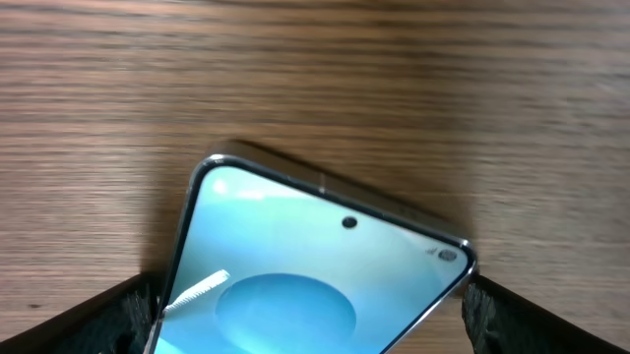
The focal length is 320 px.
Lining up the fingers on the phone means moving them 0.1 centimeters right and 1.4 centimeters up.
